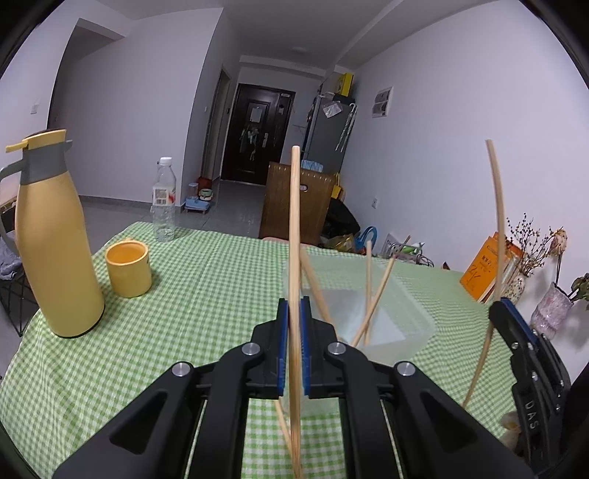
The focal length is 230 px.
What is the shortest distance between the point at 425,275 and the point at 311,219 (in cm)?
76.0

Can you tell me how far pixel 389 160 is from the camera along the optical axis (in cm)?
174.3

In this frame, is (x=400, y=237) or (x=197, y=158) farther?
(x=197, y=158)

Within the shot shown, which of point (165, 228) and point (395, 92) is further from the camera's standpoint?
point (395, 92)

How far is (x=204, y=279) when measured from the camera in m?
0.467

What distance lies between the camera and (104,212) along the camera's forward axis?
2091 mm

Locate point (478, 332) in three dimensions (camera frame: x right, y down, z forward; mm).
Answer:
(553, 246, 466)

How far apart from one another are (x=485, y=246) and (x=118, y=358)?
3.757ft

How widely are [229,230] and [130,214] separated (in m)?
1.294

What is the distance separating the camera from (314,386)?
0.202 feet

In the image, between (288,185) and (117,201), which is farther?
(117,201)

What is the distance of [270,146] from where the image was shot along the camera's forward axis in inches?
169.96

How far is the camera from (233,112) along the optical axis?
12.790 ft

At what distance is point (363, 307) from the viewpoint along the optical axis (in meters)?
0.325

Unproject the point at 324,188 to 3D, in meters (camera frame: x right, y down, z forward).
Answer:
(0.189, -0.354, 1.285)

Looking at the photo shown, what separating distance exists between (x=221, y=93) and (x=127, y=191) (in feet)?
7.456

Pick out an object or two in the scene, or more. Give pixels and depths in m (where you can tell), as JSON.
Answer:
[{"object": "yellow cup", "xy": [128, 269], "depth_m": 0.327}, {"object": "green checked tablecloth", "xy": [206, 295], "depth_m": 0.423}, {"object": "wooden chopstick", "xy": [295, 236], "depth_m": 0.154}, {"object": "water bottle", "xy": [164, 199]}, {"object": "yellow thermos jug", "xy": [52, 240]}, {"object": "clear plastic container", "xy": [401, 317]}]

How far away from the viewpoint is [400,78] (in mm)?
1499
